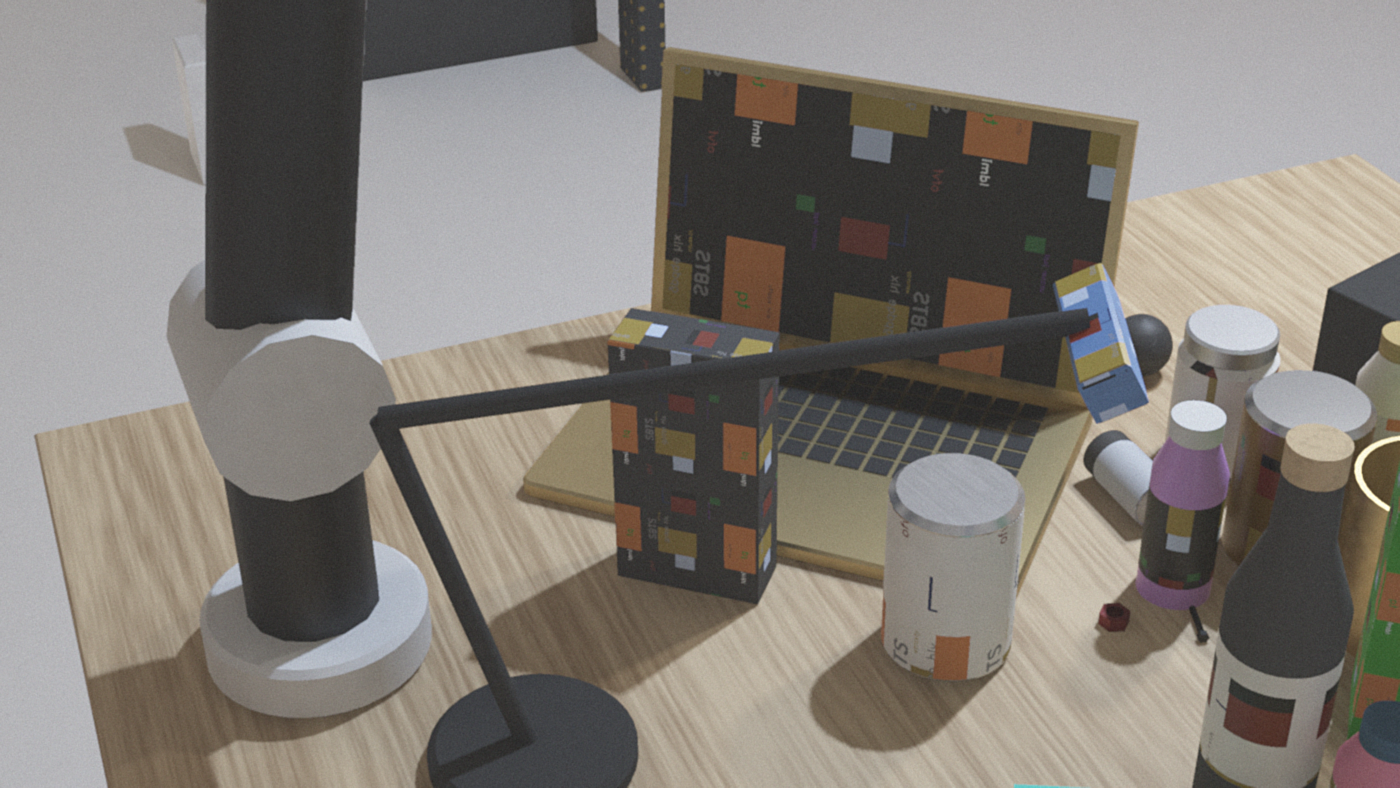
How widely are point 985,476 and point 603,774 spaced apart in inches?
10.34

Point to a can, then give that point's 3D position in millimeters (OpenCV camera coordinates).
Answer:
(951,566), at (134, 92, 1077)

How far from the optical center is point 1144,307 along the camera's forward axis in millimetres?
1459

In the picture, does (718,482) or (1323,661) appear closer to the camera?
(1323,661)

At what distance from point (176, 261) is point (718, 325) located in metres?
2.24

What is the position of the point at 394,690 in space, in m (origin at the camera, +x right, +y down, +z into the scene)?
(-0.171, 0.166, 1.127)

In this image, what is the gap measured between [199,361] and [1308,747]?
581 mm

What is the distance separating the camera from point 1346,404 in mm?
1157

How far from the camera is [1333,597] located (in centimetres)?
94.2

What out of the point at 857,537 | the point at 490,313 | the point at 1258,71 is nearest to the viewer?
the point at 857,537

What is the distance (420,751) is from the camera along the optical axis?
1.09 m

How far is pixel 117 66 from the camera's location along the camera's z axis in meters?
3.82

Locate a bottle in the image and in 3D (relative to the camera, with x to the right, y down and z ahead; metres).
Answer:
(1283, 630), at (0.273, 0.111, 0.944)

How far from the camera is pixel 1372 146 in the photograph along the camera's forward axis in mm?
3483

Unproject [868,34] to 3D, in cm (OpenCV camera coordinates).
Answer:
(32.6, -69.6, 390.3)

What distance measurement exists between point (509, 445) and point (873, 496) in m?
0.24

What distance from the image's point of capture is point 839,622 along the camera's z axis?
3.842 feet

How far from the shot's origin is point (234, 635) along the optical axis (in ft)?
3.65

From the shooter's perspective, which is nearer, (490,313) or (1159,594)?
(1159,594)
